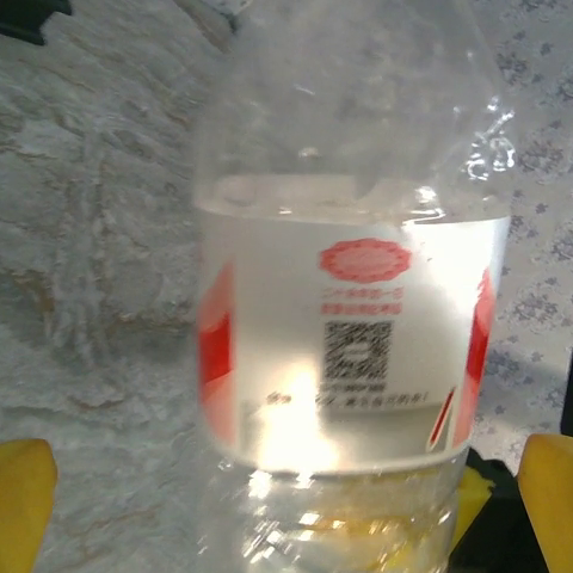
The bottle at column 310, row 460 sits 0.006 metres from the gripper's fingertips.
